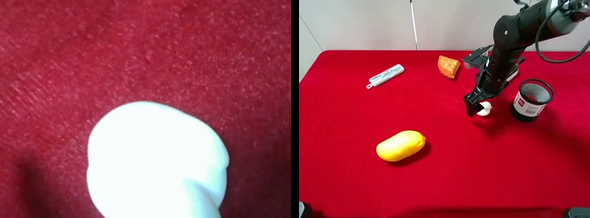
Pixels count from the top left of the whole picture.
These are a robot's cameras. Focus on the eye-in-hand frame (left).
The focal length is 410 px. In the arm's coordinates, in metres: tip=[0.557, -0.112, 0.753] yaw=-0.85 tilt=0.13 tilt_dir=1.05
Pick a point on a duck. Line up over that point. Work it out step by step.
Duck: at (156, 175)
Spot straight below the gripper: (135, 181)
Offset right in the image ~ 0.006 m
Offset up in the image ~ 0.003 m
Image right, in the arm's axes = (cos(yaw), sin(yaw)) = (cos(-0.85), sin(-0.85)) = (0.660, -0.751)
Image up, in the arm's axes = (-sin(yaw), cos(yaw)) = (0.751, 0.660)
Move = offset right * image right + offset up * image up = 0.006 * (0.660, -0.751) + 0.003 * (0.751, 0.660) = (0.006, -0.003) m
Goal = tip + move = (0.557, -0.112) + (0.006, -0.003) = (0.563, -0.115) m
Length of the move = sqrt(0.006**2 + (-0.003)**2) = 0.007 m
Lined up to begin with (within 0.02 m)? 0.007 < 0.02, so yes
